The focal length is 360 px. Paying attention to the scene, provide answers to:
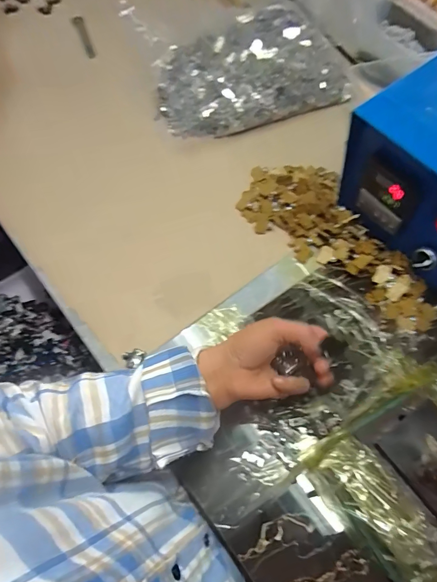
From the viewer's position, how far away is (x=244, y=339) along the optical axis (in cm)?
32.4

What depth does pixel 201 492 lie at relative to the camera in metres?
0.34

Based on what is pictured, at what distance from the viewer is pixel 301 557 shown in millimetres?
296

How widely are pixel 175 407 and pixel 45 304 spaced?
47.5 cm

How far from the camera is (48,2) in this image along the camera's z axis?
2.618 feet

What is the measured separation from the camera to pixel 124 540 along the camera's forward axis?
0.22 metres

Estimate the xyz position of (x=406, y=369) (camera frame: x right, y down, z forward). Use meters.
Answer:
(0.224, 0.094, 0.390)

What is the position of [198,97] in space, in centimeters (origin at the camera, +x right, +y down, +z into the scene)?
(-2.1, -28.0, 63.4)

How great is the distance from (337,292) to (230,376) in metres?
0.21

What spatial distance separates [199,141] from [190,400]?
17.04 inches

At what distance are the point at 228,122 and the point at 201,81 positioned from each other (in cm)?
9.4

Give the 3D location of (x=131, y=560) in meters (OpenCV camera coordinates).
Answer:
(-0.055, 0.170, 0.204)

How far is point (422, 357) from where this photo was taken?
15.60 inches

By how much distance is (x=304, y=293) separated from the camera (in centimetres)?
46.0

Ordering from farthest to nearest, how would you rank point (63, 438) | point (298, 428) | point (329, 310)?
point (329, 310), point (298, 428), point (63, 438)

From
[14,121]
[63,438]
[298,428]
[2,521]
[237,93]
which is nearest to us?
[2,521]

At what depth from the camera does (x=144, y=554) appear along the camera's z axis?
0.22m

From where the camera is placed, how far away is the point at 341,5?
0.61 metres

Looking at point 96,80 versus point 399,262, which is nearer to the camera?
point 399,262

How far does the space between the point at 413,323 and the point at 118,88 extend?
23.61 inches

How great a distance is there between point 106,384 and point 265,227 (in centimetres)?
29.8

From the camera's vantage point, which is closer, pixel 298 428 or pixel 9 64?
pixel 298 428

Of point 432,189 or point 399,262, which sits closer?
point 432,189
